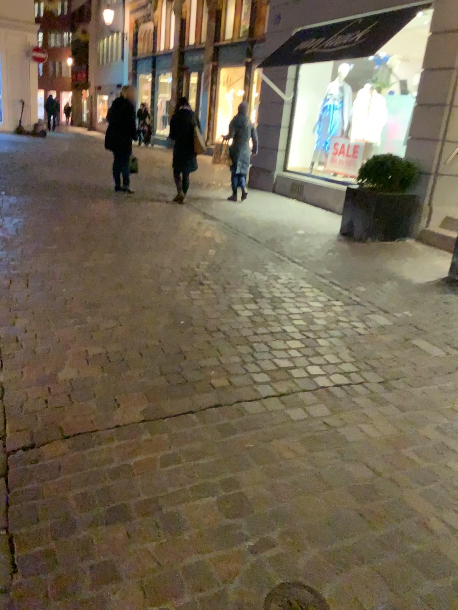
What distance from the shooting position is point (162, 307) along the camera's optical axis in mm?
3430

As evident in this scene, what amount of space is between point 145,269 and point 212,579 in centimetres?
297

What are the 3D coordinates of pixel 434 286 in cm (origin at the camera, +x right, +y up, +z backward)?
(193, 12, -474)

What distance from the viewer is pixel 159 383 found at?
2492 mm

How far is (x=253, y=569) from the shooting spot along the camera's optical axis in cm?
152

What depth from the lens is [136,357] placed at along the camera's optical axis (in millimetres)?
2725

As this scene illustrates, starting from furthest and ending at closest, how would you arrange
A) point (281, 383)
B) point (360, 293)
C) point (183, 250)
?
point (183, 250), point (360, 293), point (281, 383)

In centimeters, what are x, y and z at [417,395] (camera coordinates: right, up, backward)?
(99, -51, -265)

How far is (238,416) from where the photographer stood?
2.28 meters

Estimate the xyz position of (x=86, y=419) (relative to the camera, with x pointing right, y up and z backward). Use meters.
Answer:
(-0.61, -0.52, -2.17)

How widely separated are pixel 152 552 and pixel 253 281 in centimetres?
285

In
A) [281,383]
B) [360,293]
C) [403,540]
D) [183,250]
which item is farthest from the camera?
[183,250]

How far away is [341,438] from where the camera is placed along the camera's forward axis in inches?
86.2

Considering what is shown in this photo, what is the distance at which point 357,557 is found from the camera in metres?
1.60

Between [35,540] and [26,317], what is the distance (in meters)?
1.83

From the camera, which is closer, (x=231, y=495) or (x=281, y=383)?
(x=231, y=495)

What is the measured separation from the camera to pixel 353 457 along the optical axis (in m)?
2.07

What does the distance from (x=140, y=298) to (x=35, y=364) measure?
3.61ft

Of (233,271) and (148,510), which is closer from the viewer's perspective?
(148,510)

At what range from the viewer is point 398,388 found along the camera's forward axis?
2707mm

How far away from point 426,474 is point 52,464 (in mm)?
1456

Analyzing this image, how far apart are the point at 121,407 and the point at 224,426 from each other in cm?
47

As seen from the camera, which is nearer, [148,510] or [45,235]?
[148,510]
